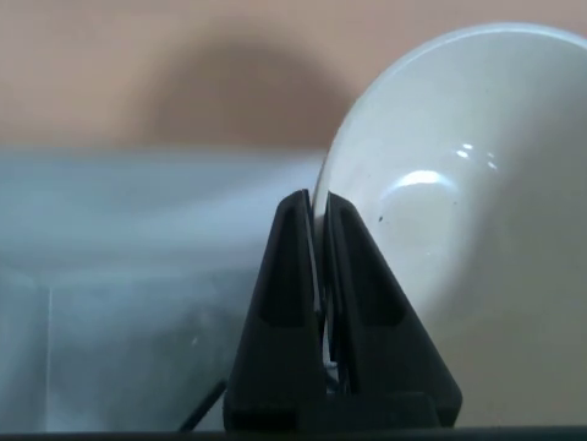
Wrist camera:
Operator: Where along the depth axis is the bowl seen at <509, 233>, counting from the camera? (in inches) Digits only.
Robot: 7.1
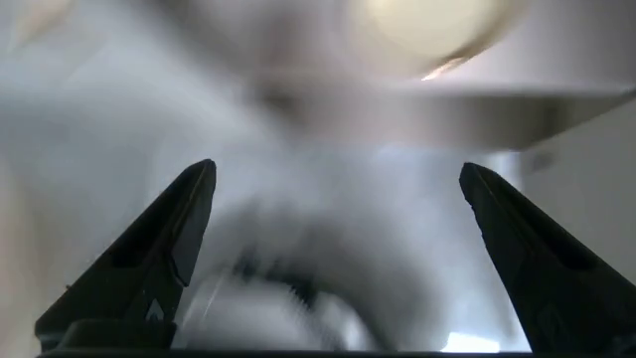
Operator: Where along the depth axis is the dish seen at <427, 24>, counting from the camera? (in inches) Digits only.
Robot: 13.0
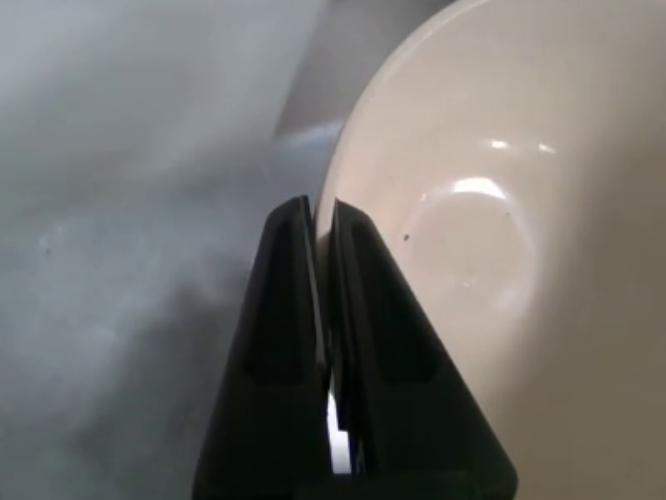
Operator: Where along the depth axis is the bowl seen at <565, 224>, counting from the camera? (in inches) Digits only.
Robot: 7.1
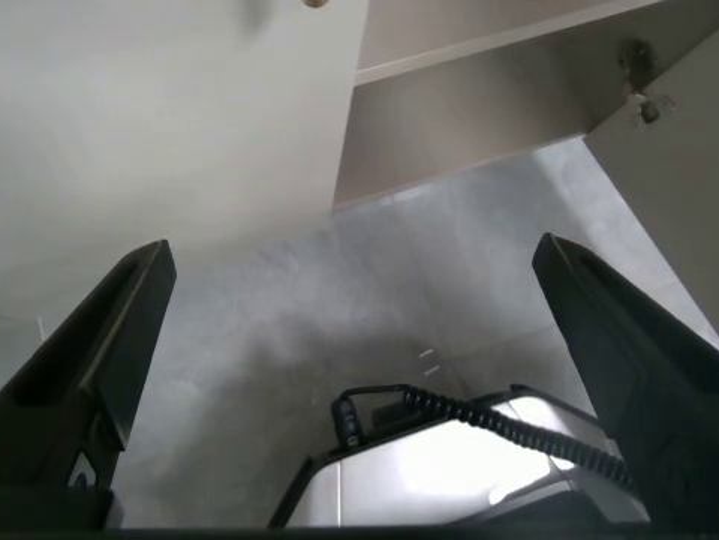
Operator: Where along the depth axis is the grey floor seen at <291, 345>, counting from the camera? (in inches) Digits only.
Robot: 26.8
